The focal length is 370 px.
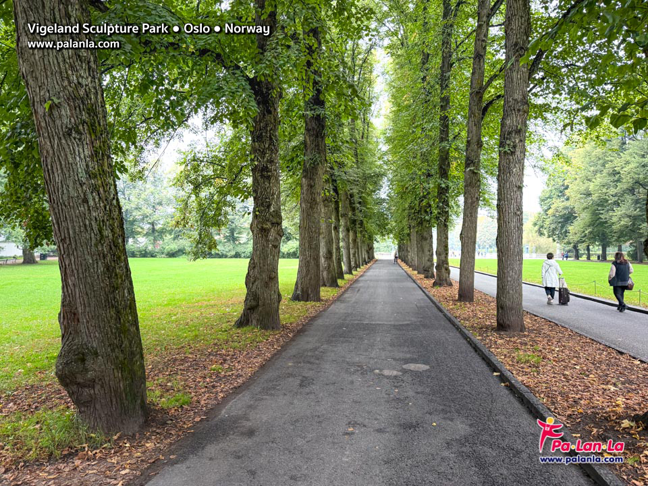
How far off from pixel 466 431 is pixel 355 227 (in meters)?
26.5

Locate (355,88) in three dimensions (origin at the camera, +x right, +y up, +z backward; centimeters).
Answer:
(64, 314, -762)

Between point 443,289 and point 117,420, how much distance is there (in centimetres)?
1530

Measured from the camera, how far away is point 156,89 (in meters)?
6.33

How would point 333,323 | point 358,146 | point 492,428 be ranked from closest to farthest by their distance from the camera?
point 492,428, point 333,323, point 358,146

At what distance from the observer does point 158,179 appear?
7438 centimetres

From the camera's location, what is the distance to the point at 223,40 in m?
7.51

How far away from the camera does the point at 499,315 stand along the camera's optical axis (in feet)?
27.4

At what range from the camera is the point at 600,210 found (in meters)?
46.8

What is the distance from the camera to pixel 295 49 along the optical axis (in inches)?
285

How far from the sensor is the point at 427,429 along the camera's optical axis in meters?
4.00

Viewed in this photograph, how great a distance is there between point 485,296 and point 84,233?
48.7ft

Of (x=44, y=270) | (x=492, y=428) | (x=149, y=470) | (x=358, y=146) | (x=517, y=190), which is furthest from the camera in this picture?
(x=44, y=270)

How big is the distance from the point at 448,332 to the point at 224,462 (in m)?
6.62

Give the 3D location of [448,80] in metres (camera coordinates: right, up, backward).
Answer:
(4.73, 6.16, -14.19)

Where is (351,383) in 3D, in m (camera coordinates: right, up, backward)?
(0.40, -2.06, -5.50)

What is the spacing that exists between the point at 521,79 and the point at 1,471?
1010cm

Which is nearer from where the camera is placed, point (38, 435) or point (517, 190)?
point (38, 435)

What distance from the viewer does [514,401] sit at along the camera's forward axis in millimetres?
4734

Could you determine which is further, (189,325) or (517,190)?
(189,325)

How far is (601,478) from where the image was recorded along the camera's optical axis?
2.97 m

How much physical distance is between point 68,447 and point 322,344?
4.90 m

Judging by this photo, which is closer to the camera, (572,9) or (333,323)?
(572,9)
